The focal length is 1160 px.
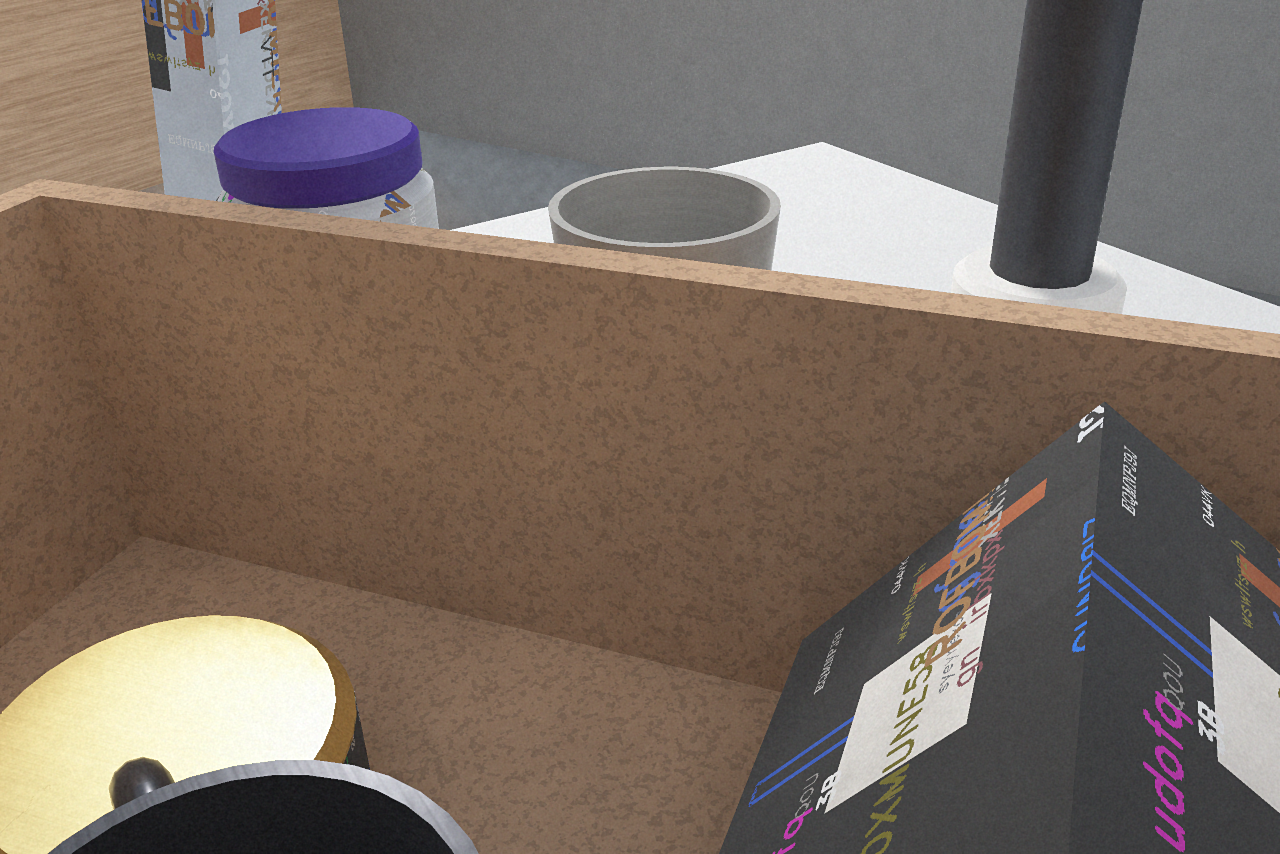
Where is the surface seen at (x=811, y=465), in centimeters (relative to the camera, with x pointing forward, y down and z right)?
(27.4, 0.9, 4.1)

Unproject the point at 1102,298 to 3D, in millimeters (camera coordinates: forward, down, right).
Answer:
(453, -50, 181)

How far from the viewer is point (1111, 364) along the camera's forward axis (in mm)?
236

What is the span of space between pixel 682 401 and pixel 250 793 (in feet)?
0.46

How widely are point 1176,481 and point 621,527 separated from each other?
0.14m

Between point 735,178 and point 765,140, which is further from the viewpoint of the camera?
point 765,140

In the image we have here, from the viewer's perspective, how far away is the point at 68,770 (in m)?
0.25

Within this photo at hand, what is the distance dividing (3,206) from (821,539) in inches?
9.34

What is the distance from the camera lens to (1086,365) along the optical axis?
0.24 m

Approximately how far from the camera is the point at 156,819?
17.2cm

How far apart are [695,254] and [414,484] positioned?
101 millimetres

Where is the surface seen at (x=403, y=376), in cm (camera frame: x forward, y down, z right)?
(30.7, -1.3, -6.3)

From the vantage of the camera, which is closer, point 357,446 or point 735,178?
point 357,446

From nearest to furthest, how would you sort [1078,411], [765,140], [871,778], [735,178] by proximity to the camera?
[871,778] → [1078,411] → [735,178] → [765,140]

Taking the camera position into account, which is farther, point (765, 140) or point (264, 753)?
point (765, 140)

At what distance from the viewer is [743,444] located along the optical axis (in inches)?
10.97

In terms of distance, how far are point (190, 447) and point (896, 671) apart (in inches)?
9.28

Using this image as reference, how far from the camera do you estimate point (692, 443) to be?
284mm

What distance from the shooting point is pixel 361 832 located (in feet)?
0.59

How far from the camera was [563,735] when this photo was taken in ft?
0.99

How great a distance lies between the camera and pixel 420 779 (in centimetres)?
29.0

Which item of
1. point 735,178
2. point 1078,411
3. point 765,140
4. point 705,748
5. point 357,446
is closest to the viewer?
point 1078,411

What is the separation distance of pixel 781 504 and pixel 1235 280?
2.79 m
